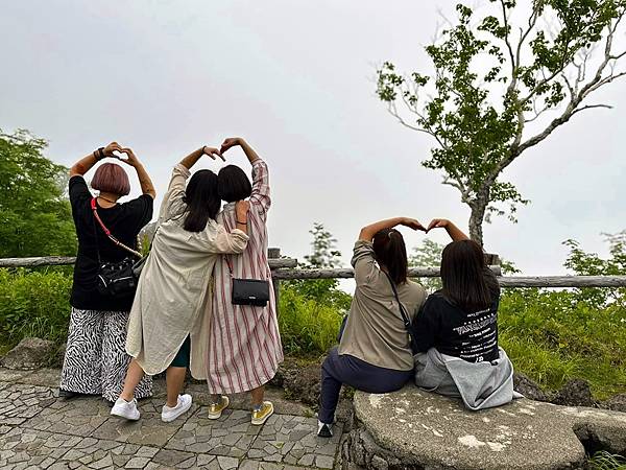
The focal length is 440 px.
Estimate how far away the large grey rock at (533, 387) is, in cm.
340.8
